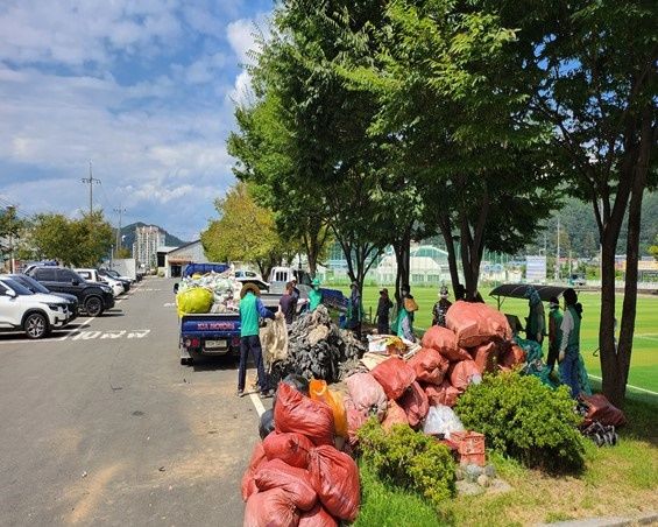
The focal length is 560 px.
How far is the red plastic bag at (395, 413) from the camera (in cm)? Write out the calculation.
Opposite edges: (391, 399), (391, 428)
Physical span: about 30.2 cm
Apparent span = 428 - 399 = 29 px
Distance from the camera = focal length * physical span / apparent span = 560 * 30.2 / 29 = 583.2 cm
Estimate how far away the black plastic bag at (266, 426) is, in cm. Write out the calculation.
Opposite edges: (265, 410), (266, 437)
Physical span: about 26.9 cm
Apparent span = sqrt((266 - 265)^2 + (437 - 410)^2) = 27 px
Distance from the camera = focal length * physical span / apparent span = 560 * 26.9 / 27 = 557.9 cm
